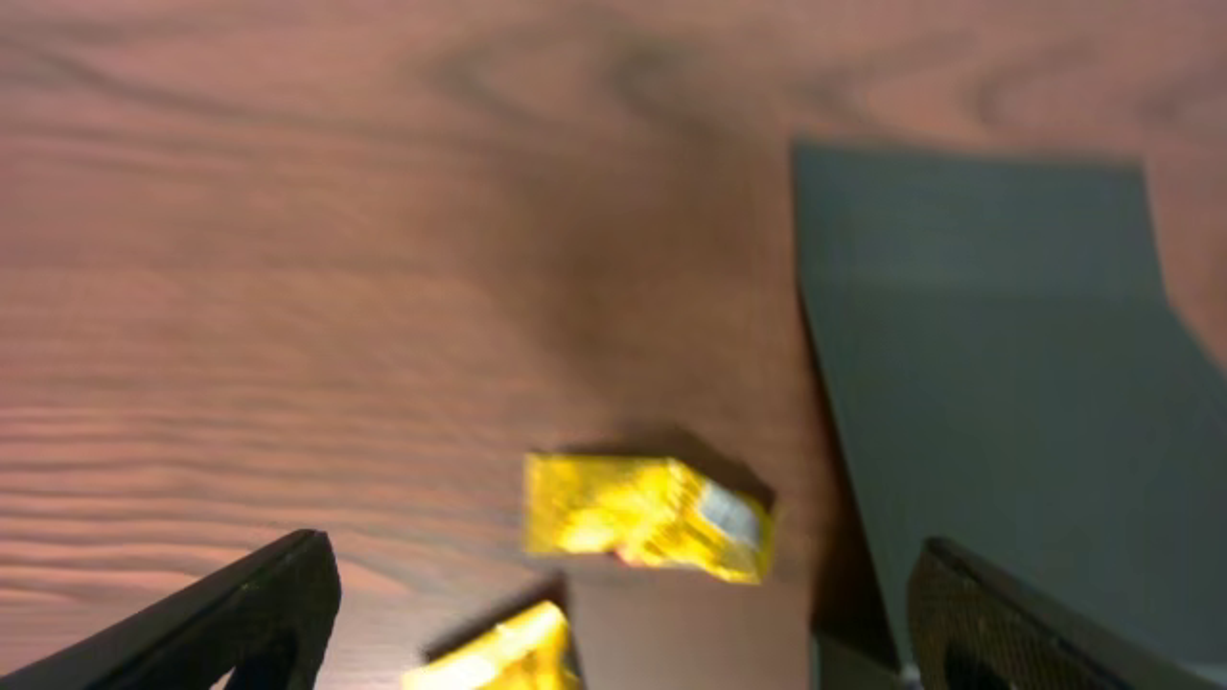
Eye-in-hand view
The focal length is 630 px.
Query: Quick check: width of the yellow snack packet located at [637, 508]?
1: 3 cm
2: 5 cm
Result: 2: 5 cm
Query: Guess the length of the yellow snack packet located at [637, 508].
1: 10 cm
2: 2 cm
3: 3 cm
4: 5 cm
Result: 1: 10 cm
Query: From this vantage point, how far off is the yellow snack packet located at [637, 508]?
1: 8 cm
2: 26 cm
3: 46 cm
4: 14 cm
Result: 2: 26 cm
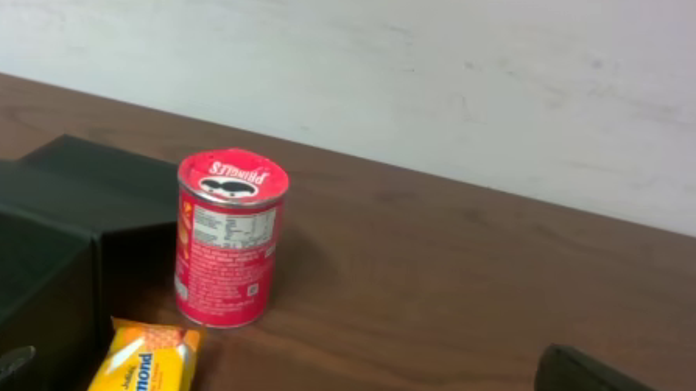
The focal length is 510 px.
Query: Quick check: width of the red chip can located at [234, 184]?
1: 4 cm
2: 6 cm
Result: 2: 6 cm
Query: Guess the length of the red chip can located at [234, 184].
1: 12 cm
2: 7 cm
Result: 1: 12 cm
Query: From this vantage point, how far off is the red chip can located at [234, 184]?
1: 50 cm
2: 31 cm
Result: 2: 31 cm
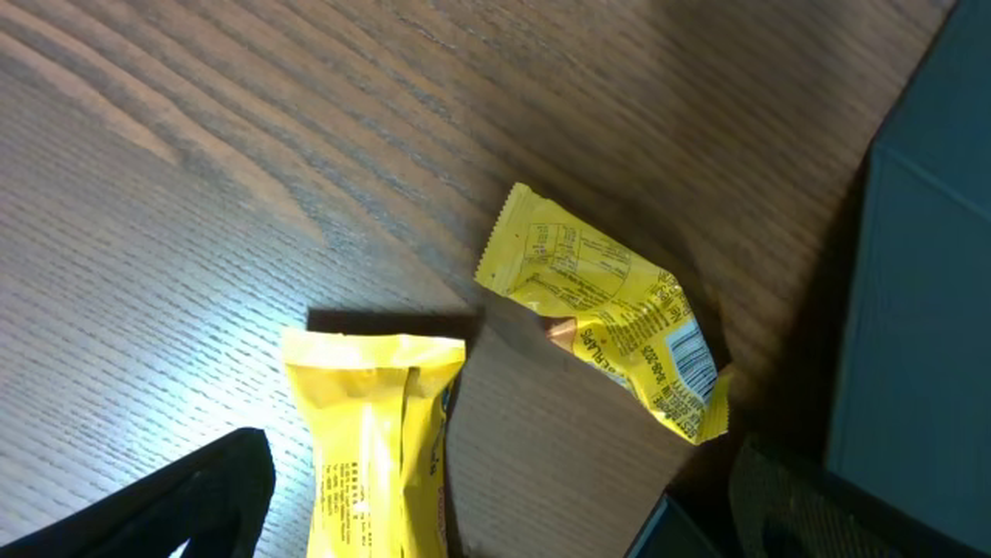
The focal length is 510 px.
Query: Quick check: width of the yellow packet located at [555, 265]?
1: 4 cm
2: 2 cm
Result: 1: 4 cm
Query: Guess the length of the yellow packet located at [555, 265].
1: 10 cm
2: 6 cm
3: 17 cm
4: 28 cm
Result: 1: 10 cm
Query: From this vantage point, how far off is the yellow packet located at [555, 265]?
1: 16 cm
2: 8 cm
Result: 1: 16 cm
